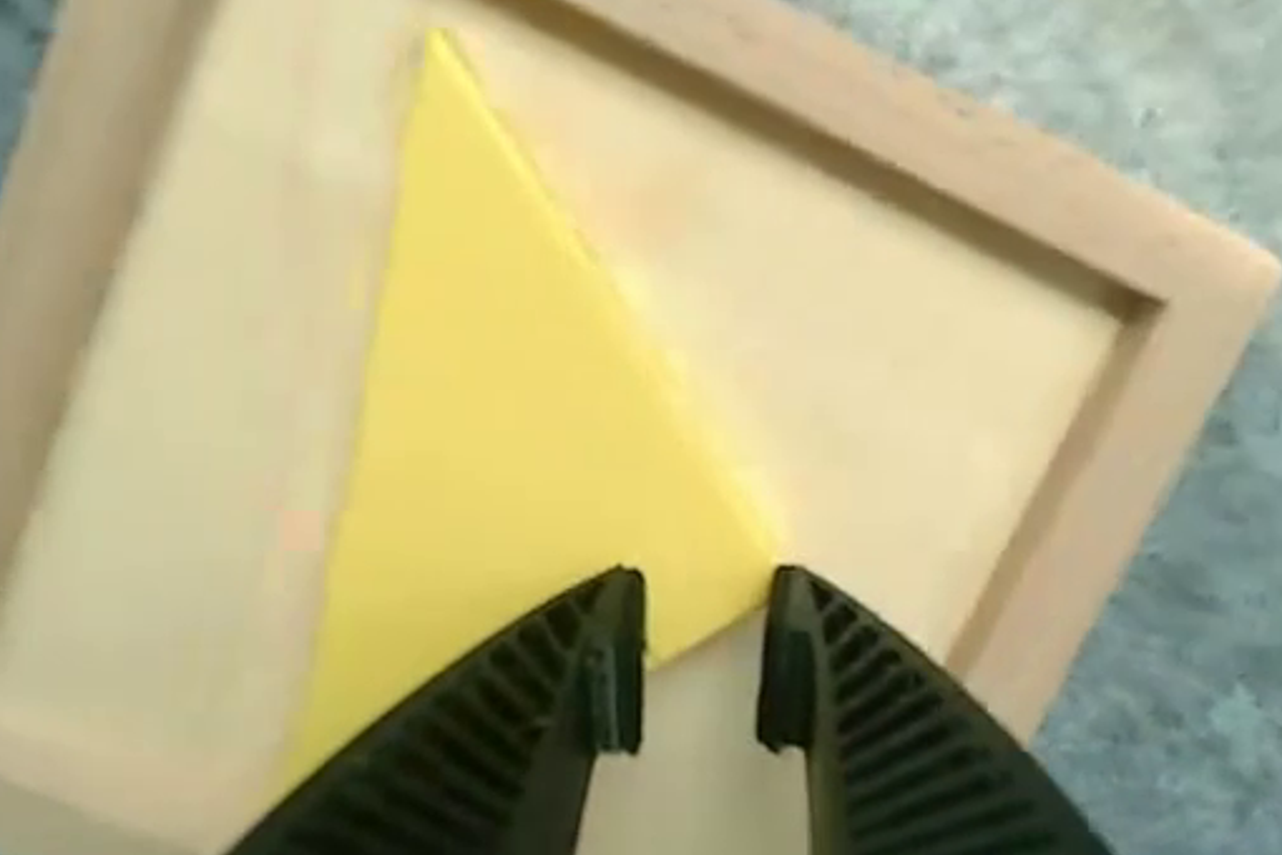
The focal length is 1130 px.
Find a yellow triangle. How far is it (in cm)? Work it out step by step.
Pixel: (511, 438)
Edges: (361, 417), (758, 495)
Apparent size = √((758 − 361)² + (495 − 417)²) = 405 px
Real size ≈ 4.3 cm
Depth = focal length × real size ÷ apparent size = 1130 × 4.3 ÷ 405 = 12.0 cm
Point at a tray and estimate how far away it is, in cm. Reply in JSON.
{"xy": [712, 26], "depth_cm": 10.9}
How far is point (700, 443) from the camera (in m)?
0.122
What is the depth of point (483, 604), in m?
0.122
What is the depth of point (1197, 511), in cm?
12.7
